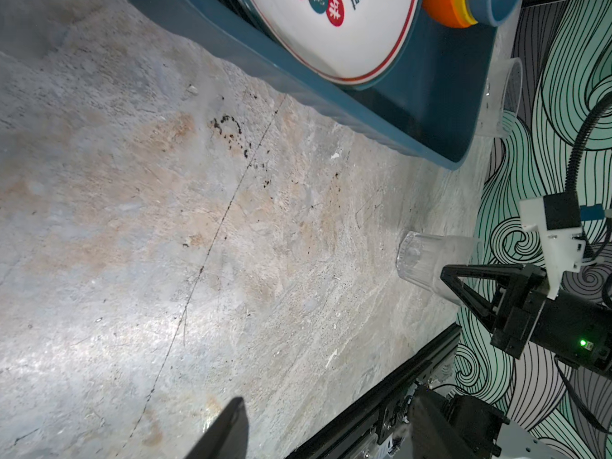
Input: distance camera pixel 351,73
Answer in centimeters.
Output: 20.4
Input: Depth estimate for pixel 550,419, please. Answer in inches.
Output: 24.8
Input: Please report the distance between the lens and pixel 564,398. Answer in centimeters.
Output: 61.2
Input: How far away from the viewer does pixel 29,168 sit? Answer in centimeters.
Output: 13.9
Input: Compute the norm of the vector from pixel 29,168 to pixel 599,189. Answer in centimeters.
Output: 83.9
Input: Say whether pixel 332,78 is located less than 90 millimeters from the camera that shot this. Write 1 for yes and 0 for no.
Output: 0
